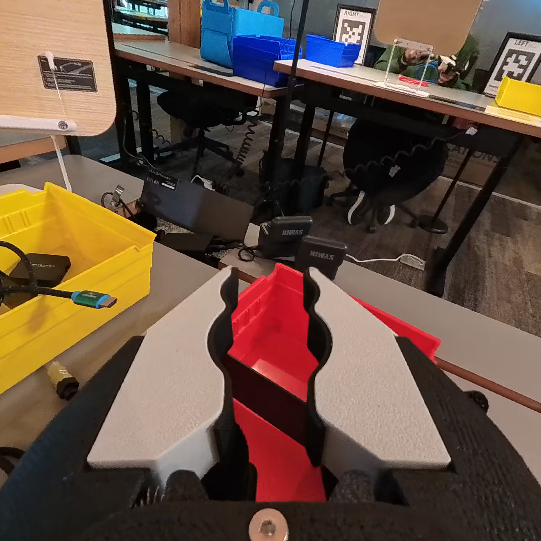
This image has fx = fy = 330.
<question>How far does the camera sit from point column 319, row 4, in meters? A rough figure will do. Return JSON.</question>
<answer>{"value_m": 3.4}</answer>
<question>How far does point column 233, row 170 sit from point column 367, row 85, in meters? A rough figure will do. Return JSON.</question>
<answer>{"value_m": 1.1}</answer>
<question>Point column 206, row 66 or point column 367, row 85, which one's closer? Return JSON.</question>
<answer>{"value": "point column 367, row 85"}</answer>
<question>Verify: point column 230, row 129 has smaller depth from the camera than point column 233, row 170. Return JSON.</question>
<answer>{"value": false}</answer>
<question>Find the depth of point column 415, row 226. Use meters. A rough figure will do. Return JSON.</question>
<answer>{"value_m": 2.5}</answer>
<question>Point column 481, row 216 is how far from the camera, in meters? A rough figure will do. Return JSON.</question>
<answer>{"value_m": 2.9}</answer>
